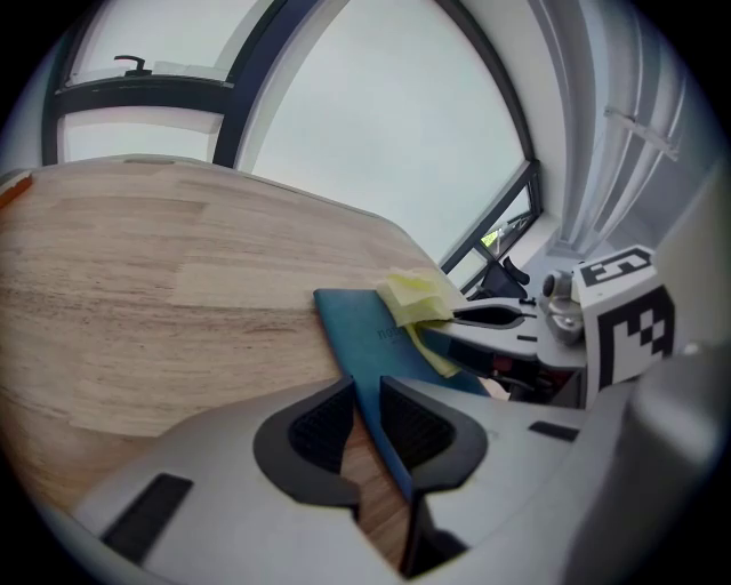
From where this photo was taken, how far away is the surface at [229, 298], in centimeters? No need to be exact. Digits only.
11
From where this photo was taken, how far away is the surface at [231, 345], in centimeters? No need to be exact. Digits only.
9
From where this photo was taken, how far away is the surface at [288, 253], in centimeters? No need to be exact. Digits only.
17
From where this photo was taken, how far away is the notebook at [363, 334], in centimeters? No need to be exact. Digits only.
14
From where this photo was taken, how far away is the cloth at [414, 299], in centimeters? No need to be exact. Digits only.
15
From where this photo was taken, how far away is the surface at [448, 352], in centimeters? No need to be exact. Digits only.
13
